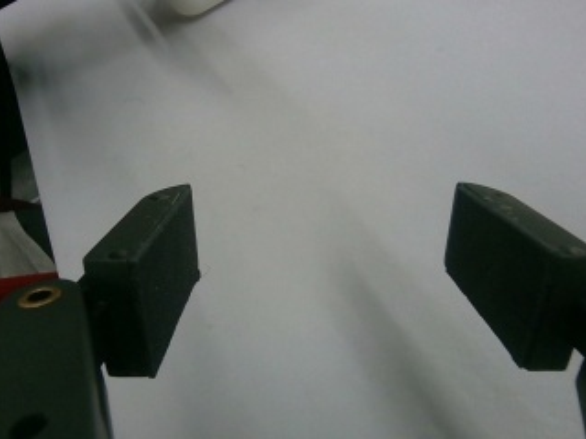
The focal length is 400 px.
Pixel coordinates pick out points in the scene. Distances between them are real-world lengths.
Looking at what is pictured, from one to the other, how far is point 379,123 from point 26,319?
0.614ft

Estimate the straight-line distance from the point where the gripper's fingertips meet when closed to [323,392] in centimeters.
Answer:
6.6

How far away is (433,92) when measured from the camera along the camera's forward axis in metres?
0.217

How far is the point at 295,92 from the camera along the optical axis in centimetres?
24.4

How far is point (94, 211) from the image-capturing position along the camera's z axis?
22.8 centimetres

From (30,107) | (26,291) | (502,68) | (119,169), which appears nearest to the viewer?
(26,291)

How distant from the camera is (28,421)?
0.155 ft

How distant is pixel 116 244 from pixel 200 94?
21.4 centimetres

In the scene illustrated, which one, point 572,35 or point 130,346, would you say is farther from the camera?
point 572,35

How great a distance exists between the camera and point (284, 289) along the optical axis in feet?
0.565

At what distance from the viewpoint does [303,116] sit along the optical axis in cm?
23.0

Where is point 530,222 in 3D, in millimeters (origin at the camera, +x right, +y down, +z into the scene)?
(48, 1, 81)

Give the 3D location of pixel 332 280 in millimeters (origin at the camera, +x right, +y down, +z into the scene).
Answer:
(17, 26, 169)

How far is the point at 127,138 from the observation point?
0.852ft

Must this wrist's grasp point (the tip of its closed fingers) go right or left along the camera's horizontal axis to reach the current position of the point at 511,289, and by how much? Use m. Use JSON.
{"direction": "right", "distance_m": 0.035}

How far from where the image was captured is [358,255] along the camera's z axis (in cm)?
17.3

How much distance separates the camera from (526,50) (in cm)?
21.8

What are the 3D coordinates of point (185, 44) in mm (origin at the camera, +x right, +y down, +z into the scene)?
(-83, -135, 306)

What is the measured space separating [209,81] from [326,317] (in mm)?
188

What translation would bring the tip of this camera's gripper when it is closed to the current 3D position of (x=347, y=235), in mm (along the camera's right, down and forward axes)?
(15, 1, 68)

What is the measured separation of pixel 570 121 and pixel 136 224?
0.199m

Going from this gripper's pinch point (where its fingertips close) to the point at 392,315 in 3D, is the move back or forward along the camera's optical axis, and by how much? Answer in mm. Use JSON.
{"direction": "forward", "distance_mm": 43}

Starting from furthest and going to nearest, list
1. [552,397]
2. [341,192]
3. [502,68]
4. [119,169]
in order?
1. [119,169]
2. [502,68]
3. [341,192]
4. [552,397]

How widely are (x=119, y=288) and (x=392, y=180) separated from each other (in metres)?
0.148

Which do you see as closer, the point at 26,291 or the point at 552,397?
the point at 26,291

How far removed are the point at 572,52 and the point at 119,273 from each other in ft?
0.815
